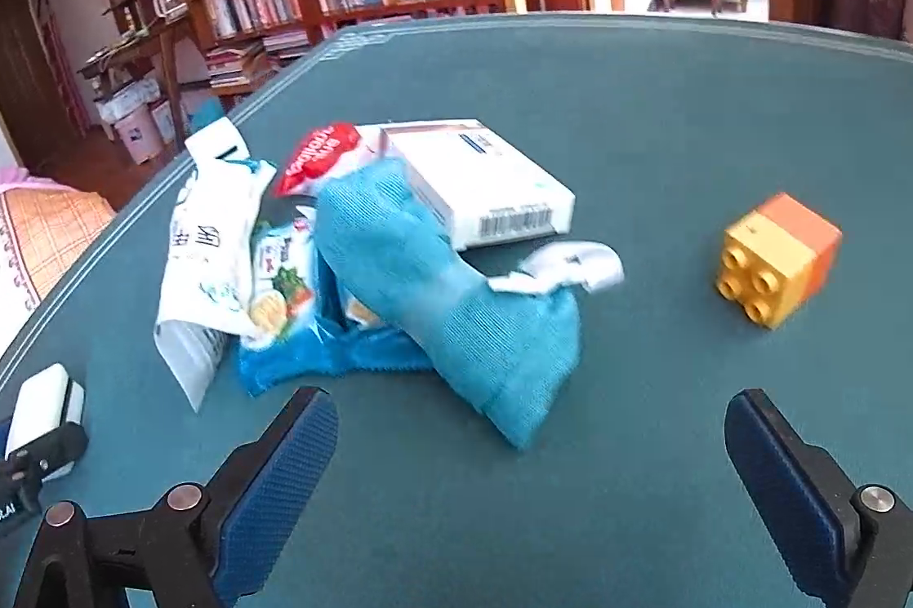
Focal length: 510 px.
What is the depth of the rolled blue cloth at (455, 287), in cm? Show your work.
True size ≈ 10.1 cm
Opposite edges: (337, 178), (560, 385)
Size in pixels = √((560 − 337)² + (385 − 178)²) = 304 px
Distance = focal length × true size / size in pixels = 510 × 10.1 / 304 = 16.9 cm
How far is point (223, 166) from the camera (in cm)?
22.5
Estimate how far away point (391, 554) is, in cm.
13.9
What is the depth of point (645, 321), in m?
0.197
